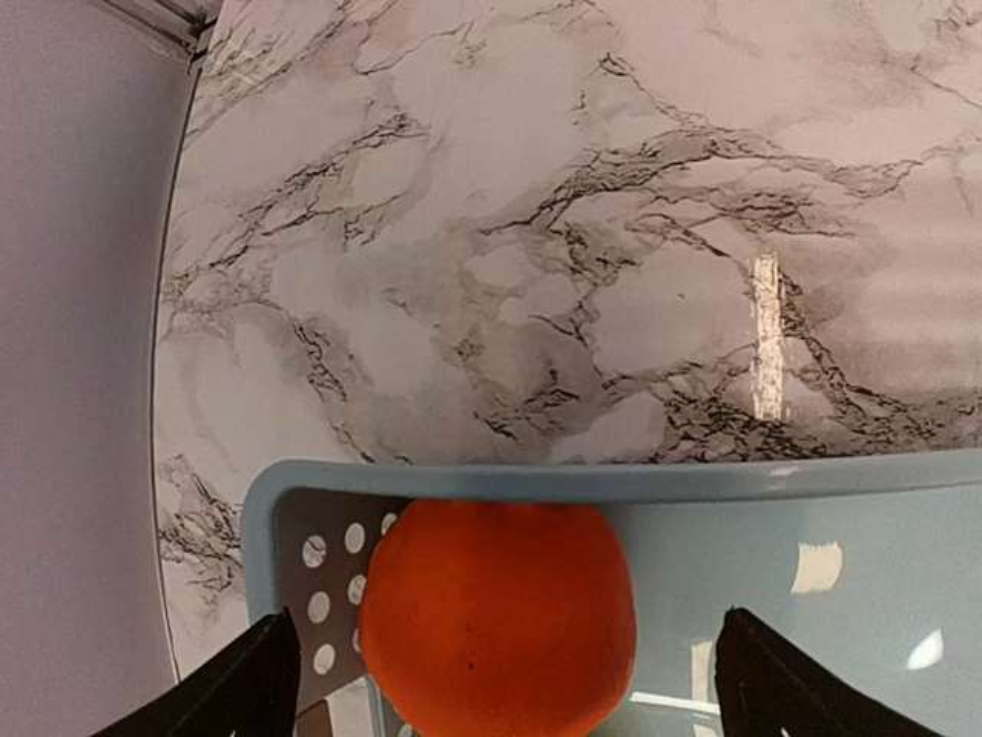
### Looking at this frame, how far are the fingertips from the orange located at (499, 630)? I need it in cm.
0.4

